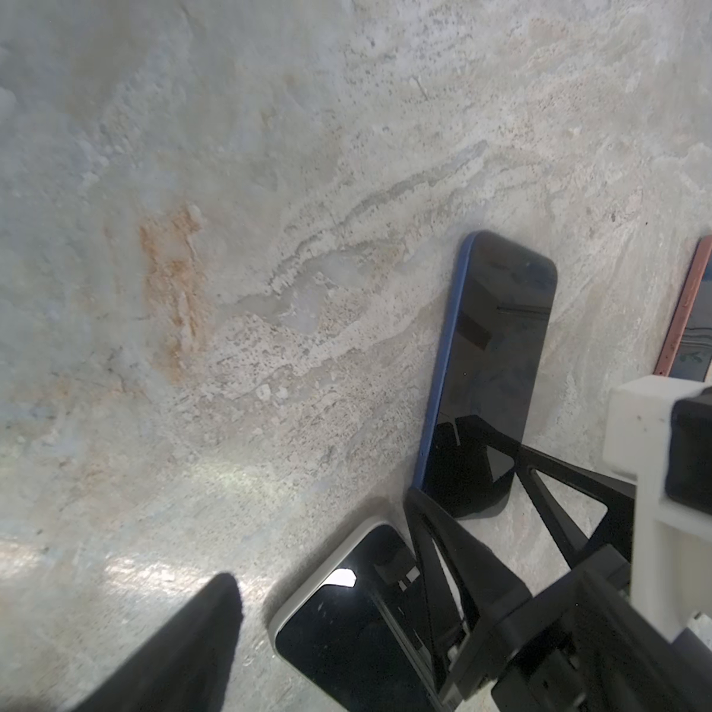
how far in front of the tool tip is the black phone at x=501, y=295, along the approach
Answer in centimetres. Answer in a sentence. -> To be level with the black phone at x=501, y=295, the gripper must still advance 14.6 centimetres.
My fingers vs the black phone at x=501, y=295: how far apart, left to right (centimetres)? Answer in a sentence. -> The TCP must translate sideways to align with the black phone at x=501, y=295, by 5.4 centimetres to the right.
